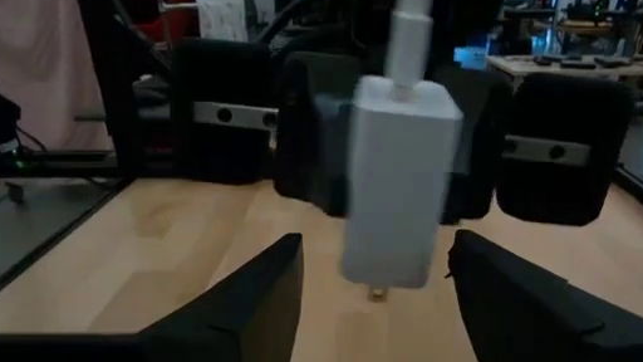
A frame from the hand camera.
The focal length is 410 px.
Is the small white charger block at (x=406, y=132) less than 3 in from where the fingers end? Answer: yes
